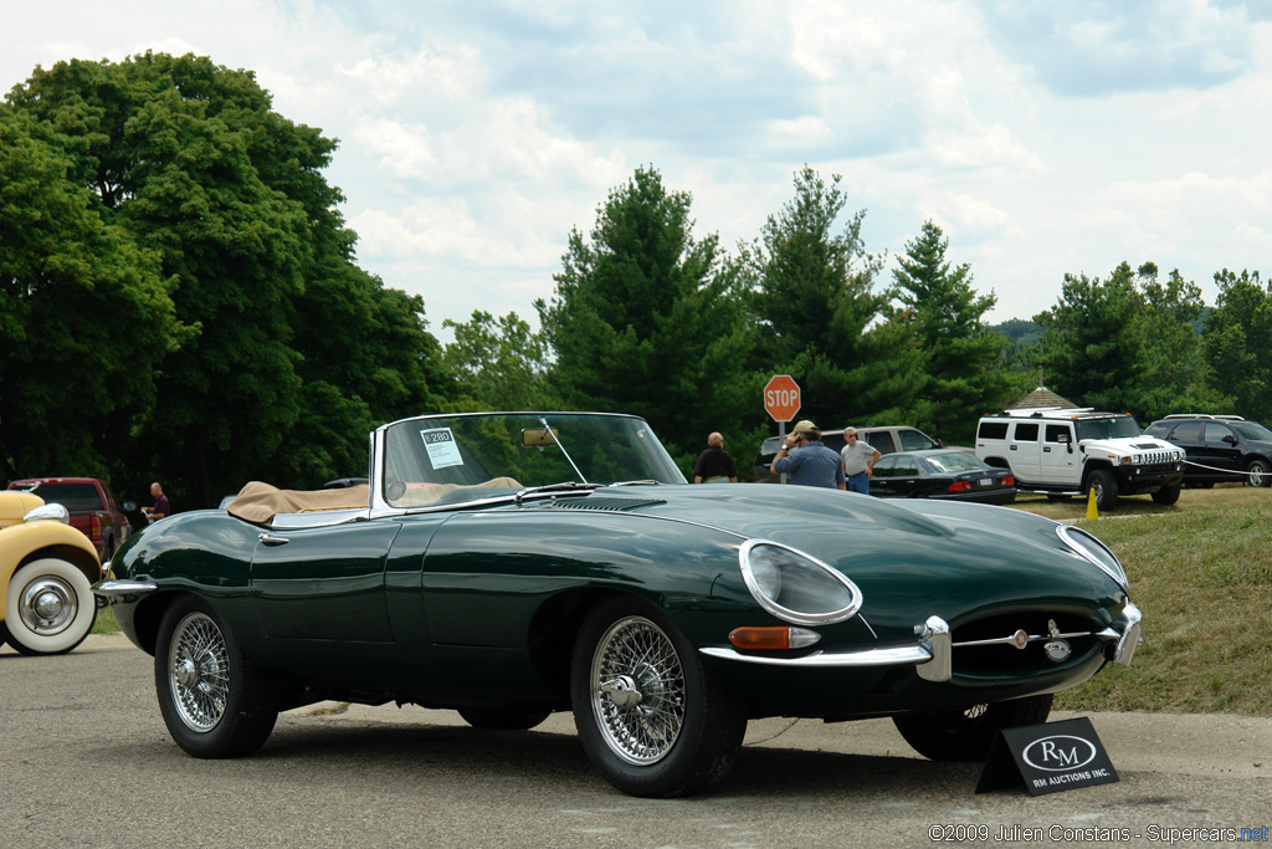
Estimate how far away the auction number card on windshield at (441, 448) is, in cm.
628.9
